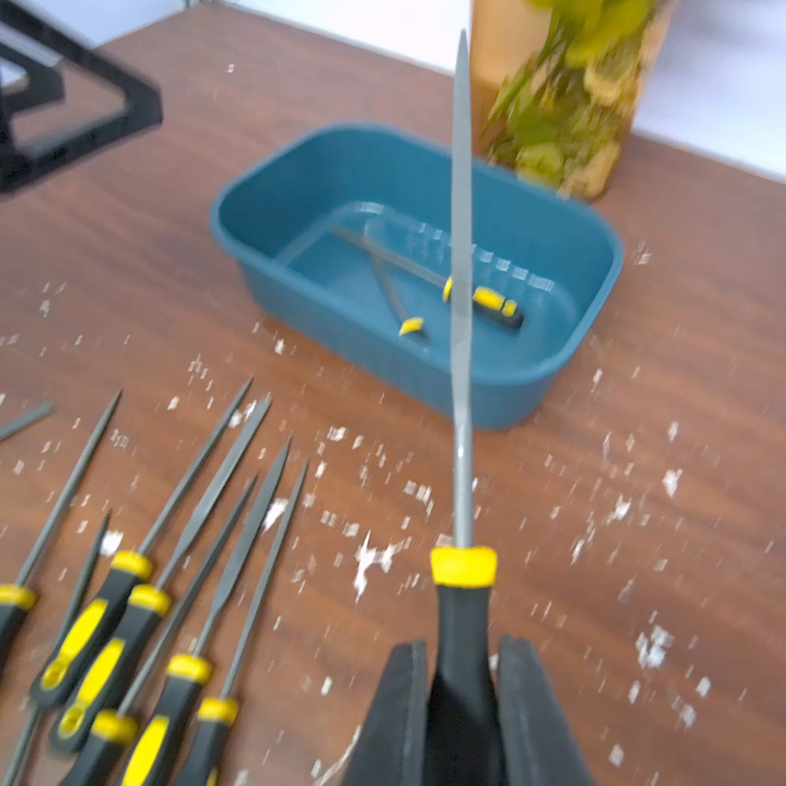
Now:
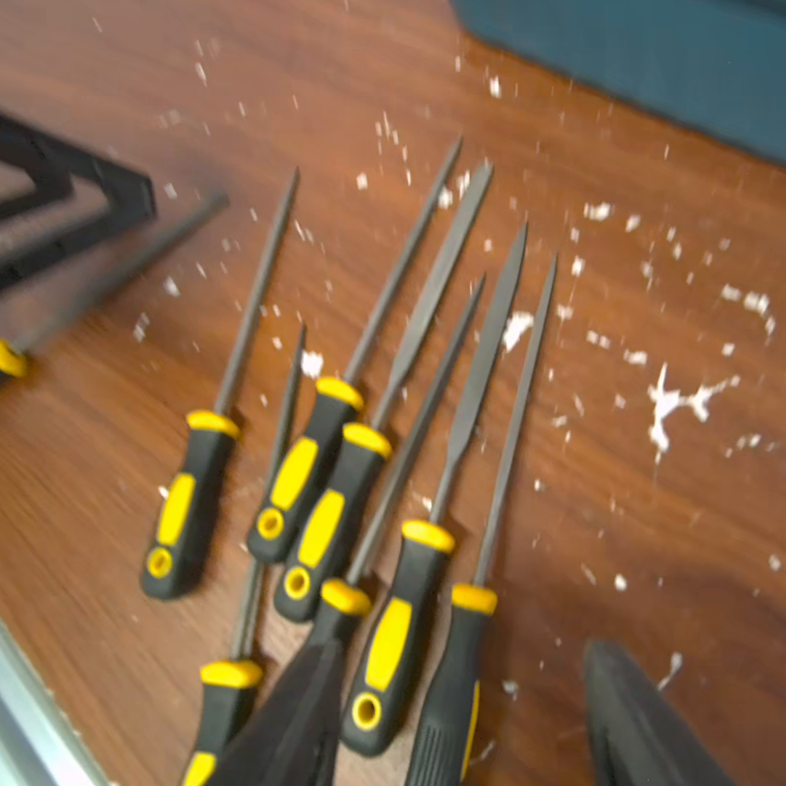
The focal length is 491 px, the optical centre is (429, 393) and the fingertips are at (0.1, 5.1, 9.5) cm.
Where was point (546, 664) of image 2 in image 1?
[271, 752]
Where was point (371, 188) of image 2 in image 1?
[179, 409]
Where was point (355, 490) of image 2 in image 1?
[134, 639]
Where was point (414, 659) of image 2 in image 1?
[164, 767]
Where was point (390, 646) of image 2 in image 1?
[146, 756]
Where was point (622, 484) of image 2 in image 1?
[334, 617]
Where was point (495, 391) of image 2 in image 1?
[254, 557]
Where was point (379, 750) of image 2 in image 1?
out of view
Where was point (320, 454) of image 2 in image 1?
[108, 613]
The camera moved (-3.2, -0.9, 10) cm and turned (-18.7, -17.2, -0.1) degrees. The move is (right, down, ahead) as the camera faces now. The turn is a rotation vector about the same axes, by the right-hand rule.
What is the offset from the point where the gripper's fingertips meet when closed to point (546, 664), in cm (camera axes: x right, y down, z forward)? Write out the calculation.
In image 1: (271, 752)
Lens distortion: small
Corrected for the turn = (271, 752) rotated by (18.7, 17.2, 0.1) degrees = (436, 537)
Disparity in y = 537 - 664 = -127 px
Pixels from centre = 537 - 393 = 144 px
Depth = (focal length * move down - pixels from centre * move ahead) / disparity = (491 * (-0.9) - 144 * 10) / (-127) = (-441.9 - 1440) / (-127) = -1881.9 / (-127) = 14.8 cm
Right of the camera ≈ 3.5 cm
Down from the camera ≈ 7.6 cm
Offset = (right, down, depth) - fingertips = (3.5, 7.6, 14.8) - (0.1, 5.1, 9.5) = (3.4, 2.5, 5.3) cm
Between the fingers? no
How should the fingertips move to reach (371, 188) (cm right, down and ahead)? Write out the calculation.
In image 1: (179, 409)
Lens distortion: small, but non-square pixels can throw off triangulation
Depth ≈ 22.4 cm
Right of the camera ≈ -2.6 cm
Down from the camera ≈ -8.7 cm
Offset = (right, down, depth) - fingertips = (-2.6, -8.7, 22.4) - (0.1, 5.1, 9.5) = (-2.7, -13.8, 12.9) cm
Between the fingers? no
